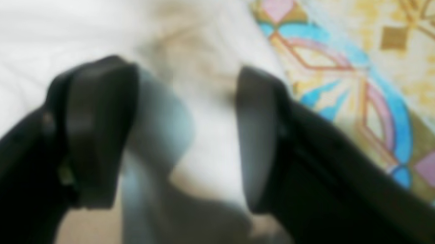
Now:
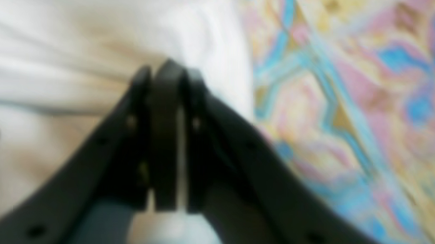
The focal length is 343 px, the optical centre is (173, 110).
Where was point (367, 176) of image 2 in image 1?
out of view
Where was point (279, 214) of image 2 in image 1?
on the gripper
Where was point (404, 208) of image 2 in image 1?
out of view
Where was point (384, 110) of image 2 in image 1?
out of view
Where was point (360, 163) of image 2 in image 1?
out of view
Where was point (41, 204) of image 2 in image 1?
on the gripper
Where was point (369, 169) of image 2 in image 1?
out of view
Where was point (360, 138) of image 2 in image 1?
out of view
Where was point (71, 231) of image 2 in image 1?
on the gripper
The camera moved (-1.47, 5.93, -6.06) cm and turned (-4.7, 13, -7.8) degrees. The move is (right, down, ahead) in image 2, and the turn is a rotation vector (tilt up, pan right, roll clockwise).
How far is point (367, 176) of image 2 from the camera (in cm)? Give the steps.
In image 1: out of view, so can't triangulate
Depth by eye ≈ 18.6 cm
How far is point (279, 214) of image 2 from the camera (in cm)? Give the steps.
In image 1: it moves with the camera, so can't triangulate
Depth by eye ≈ 6.3 cm
